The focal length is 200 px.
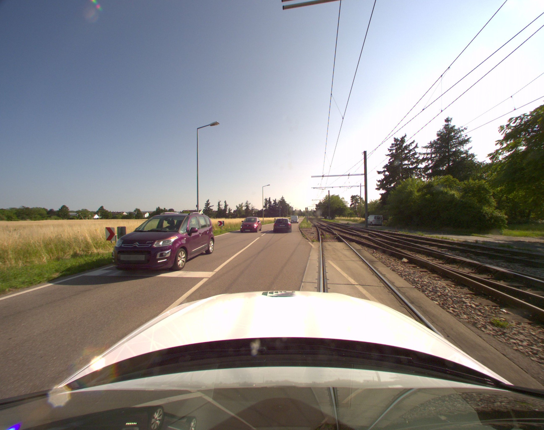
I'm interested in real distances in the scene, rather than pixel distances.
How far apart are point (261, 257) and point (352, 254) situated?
11.8ft

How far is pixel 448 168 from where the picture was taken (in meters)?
41.6

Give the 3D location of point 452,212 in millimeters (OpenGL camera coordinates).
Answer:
(18445, 152, -21276)

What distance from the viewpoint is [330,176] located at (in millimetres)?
29431

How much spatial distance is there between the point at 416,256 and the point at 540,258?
466 cm

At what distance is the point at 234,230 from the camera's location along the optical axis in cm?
2280

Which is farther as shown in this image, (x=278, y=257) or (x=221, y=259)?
(x=278, y=257)

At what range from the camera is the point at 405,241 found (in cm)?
1218

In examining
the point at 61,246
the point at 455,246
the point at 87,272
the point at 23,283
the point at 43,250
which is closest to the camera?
the point at 23,283

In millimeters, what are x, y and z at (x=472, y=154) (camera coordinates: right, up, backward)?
(34590, 10339, -35877)

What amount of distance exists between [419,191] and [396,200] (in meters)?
3.97

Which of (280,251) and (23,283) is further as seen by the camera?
(280,251)

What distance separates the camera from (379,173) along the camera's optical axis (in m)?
54.9

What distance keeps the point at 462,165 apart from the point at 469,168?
437 cm

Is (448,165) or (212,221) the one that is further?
(448,165)

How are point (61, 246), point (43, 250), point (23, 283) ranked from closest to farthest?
point (23, 283) < point (43, 250) < point (61, 246)

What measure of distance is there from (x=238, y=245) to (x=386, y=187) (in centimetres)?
4945

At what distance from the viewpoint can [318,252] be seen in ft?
28.0

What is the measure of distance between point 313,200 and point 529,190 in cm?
6126

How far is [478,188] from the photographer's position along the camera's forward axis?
2183 centimetres

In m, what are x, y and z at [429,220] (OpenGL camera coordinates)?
(19.19, -0.89, -25.41)

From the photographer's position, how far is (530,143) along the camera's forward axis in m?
12.8

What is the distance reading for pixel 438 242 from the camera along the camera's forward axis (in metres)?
12.8
